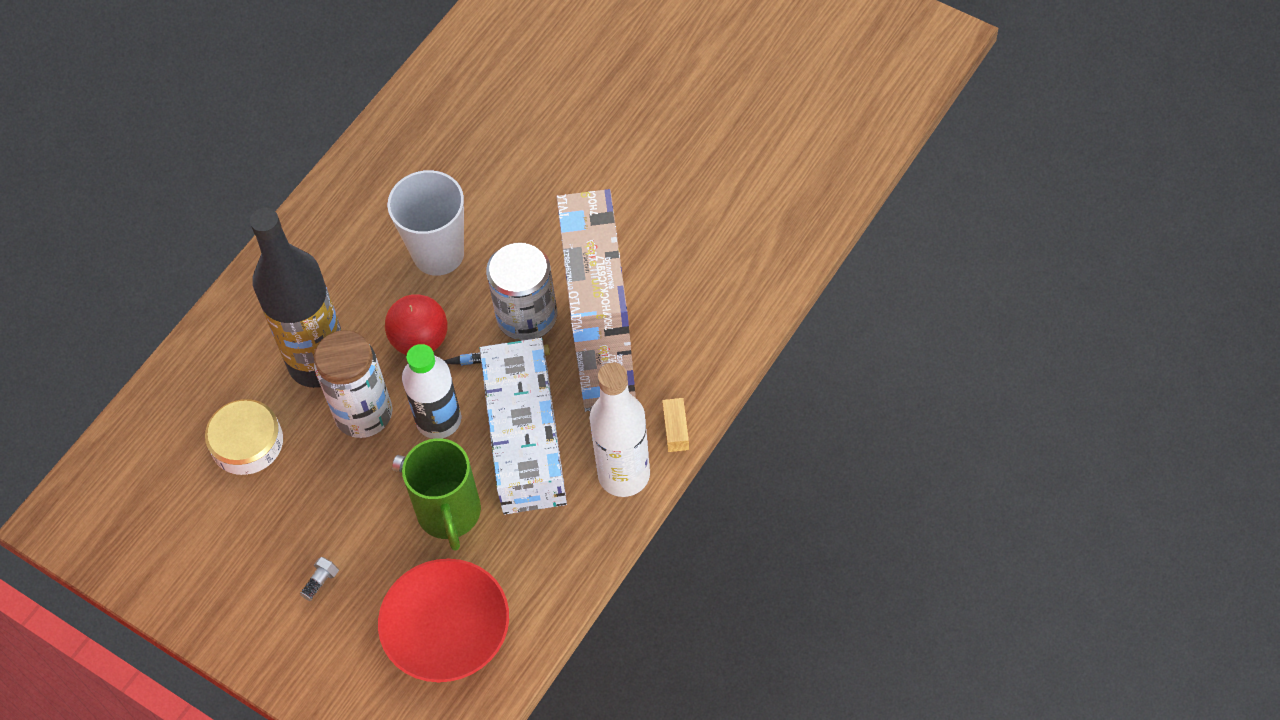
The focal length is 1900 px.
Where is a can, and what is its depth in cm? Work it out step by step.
Position in the image: (244, 437)
Edges: (211, 453), (277, 420)
Span in pixels = √((277 − 211)² + (453 − 420)²) = 74 px
Real span ≈ 8.3 cm
Distance = focal length × real span ÷ span in pixels = 1900 × 8.3 ÷ 74 = 213.1 cm
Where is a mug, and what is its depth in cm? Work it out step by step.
Position in the image: (439, 478)
Edges: (426, 440), (458, 537)
Span in pixels = √((458 − 426)² + (537 − 440)²) = 102 px
Real span ≈ 11.6 cm
Distance = focal length × real span ÷ span in pixels = 1900 × 11.6 ÷ 102 = 216.1 cm
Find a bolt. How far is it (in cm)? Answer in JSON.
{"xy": [319, 577], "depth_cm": 210.9}
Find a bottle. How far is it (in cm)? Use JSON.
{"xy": [431, 393], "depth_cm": 212.0}
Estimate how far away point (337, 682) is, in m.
2.068
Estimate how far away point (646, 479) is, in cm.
216.0
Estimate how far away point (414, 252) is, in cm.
227.6
